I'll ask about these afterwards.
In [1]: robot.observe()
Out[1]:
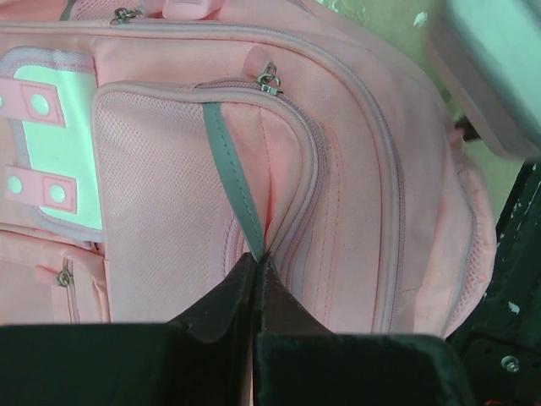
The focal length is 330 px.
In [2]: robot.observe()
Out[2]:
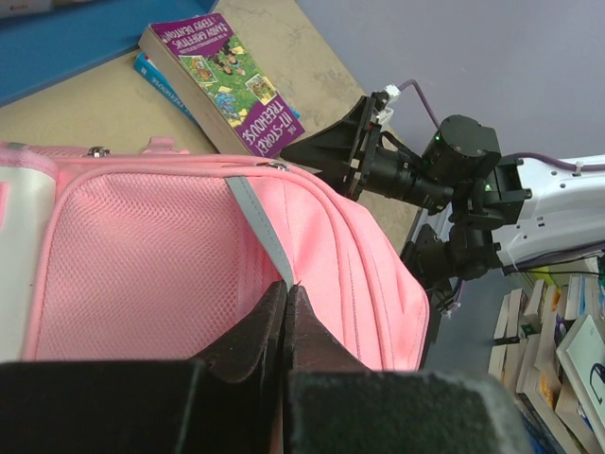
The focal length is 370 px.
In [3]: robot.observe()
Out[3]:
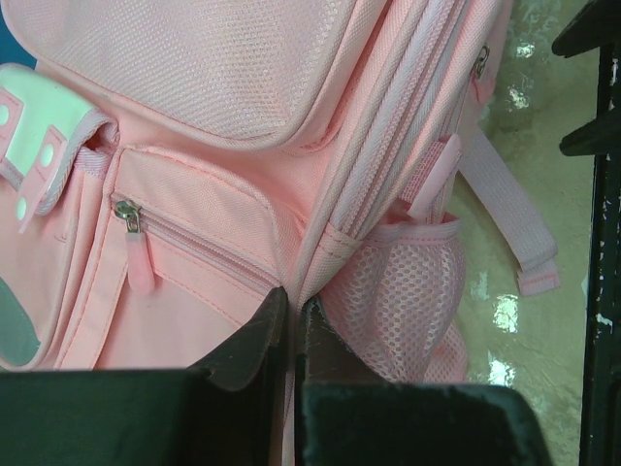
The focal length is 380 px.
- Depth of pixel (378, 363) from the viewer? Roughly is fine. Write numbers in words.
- sixteen centimetres
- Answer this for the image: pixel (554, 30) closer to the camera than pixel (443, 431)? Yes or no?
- no
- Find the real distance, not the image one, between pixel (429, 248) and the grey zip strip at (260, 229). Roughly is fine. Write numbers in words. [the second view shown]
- fifty-six centimetres
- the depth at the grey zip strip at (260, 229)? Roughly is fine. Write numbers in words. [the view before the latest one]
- sixteen centimetres
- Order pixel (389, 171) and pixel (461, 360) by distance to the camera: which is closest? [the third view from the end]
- pixel (389, 171)
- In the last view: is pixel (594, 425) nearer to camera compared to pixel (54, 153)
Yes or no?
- no
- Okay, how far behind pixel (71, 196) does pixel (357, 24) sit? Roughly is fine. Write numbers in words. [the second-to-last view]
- fifty-seven centimetres
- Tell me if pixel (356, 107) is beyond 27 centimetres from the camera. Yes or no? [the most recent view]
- no
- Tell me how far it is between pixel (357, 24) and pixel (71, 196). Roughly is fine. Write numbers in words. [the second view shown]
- seventy-two centimetres
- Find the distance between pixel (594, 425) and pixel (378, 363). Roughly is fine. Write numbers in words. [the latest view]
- twenty centimetres
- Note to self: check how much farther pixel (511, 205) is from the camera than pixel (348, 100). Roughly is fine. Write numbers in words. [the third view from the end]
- eleven centimetres
